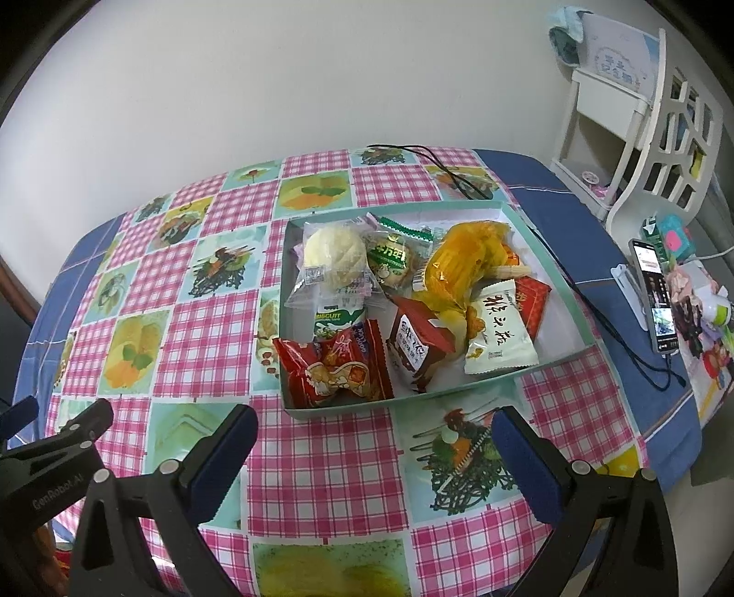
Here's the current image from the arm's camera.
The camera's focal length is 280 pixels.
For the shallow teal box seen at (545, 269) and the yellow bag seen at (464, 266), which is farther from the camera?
the shallow teal box
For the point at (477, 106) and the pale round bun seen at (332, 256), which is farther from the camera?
the point at (477, 106)
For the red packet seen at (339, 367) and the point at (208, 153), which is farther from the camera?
the point at (208, 153)
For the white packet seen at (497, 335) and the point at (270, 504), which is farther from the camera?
the white packet seen at (497, 335)
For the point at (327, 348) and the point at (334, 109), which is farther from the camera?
the point at (334, 109)
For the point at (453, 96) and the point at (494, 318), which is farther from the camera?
the point at (453, 96)
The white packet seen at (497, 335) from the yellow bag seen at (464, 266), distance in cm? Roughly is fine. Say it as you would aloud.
six centimetres
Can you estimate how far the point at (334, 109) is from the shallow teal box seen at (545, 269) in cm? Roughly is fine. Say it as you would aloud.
forty-five centimetres
